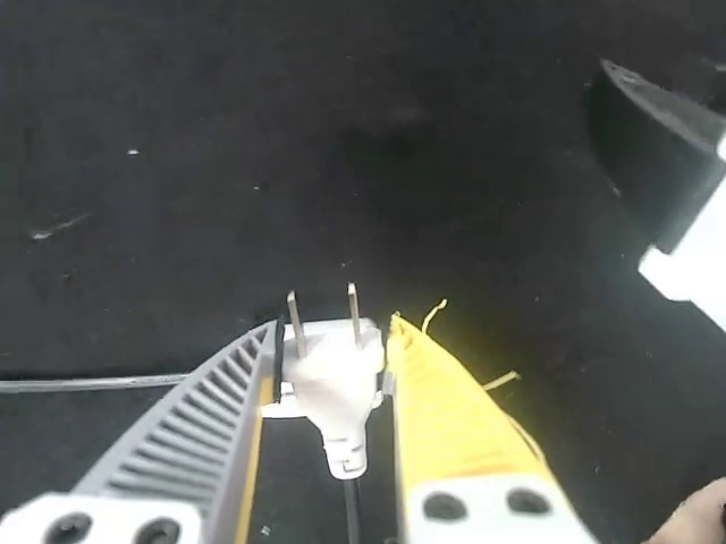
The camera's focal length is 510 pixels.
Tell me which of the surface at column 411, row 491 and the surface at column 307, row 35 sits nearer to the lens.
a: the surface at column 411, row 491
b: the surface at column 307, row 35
a

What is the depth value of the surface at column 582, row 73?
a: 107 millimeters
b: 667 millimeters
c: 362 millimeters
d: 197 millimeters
d

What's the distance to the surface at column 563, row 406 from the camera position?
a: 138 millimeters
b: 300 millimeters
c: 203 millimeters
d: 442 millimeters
c

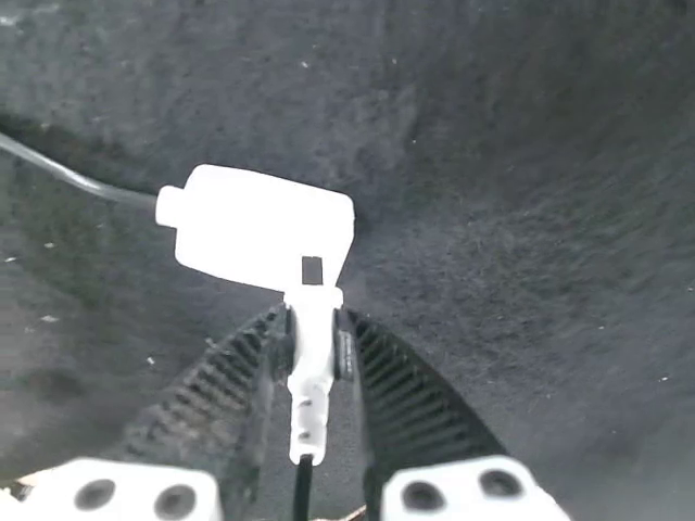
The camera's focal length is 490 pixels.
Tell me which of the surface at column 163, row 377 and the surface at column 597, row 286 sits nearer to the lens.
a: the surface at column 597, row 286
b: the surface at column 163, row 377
a

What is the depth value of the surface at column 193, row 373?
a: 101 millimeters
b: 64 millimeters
a

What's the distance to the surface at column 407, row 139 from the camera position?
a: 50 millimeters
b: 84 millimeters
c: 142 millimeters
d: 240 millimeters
c

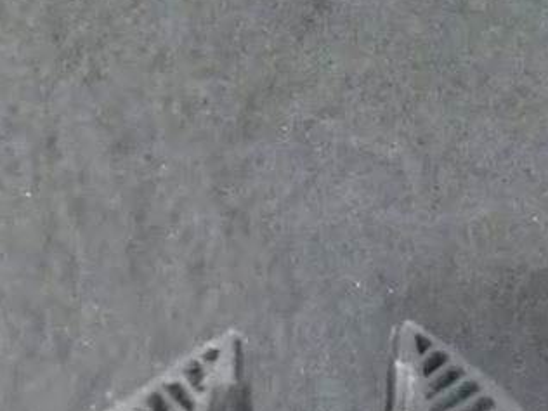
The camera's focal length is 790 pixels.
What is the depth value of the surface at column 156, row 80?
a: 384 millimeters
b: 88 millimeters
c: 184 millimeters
c

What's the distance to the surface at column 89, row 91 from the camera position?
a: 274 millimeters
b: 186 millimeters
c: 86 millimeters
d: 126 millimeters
b

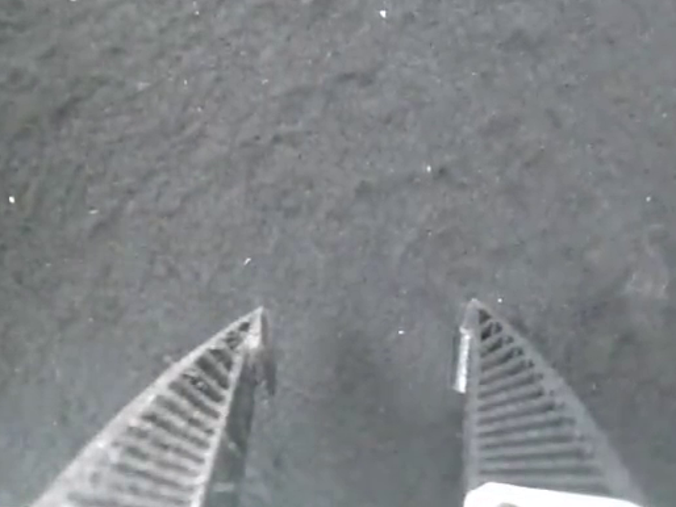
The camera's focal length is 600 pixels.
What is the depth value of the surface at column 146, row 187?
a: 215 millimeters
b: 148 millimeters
b

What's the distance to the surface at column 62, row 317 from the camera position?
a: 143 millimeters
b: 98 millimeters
a

